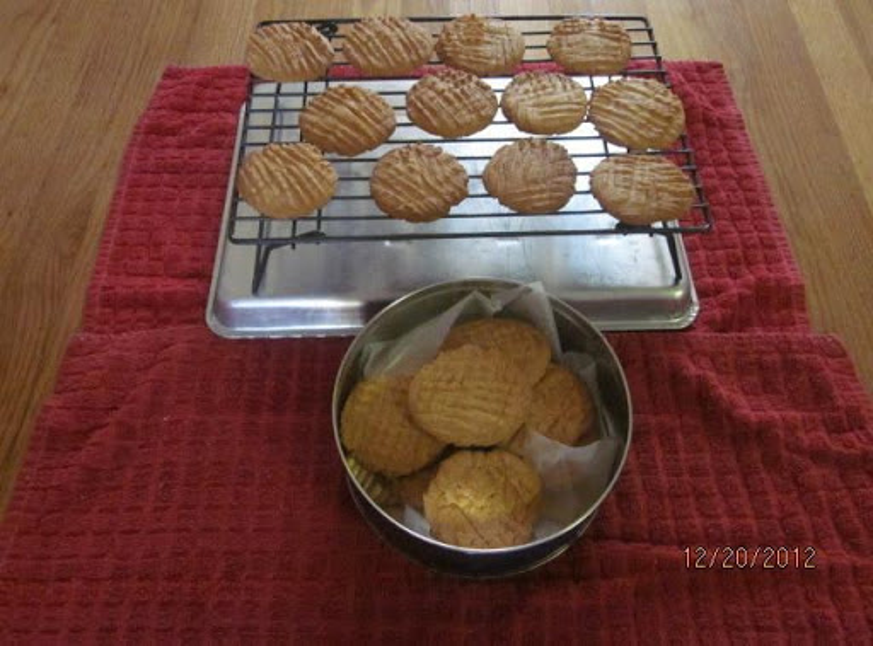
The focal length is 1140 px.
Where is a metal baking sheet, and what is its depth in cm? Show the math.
Position in the image: (449, 241)
Opposite edges: (224, 230), (705, 227)
Span in pixels = √((705 - 224)² + (230 - 227)²) = 481 px
True span ≈ 37.6 cm
Distance = focal length × true span / span in pixels = 1140 × 37.6 / 481 = 89.1 cm
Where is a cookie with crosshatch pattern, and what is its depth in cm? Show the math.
Position in the image: (469, 396)
Opposite edges: (410, 397), (531, 396)
Span in pixels = √((531 - 410)² + (397 - 396)²) = 121 px
True span ≈ 8.1 cm
Distance = focal length × true span / span in pixels = 1140 × 8.1 / 121 = 76.3 cm
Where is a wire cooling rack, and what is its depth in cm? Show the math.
Position in the image: (469, 152)
Opposite edges: (234, 169), (687, 145)
Span in pixels = √((687 - 234)² + (169 - 145)²) = 454 px
True span ≈ 36.5 cm
Distance = focal length × true span / span in pixels = 1140 × 36.5 / 454 = 91.7 cm
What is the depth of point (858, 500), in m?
0.81
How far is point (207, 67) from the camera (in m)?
1.06
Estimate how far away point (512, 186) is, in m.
0.85
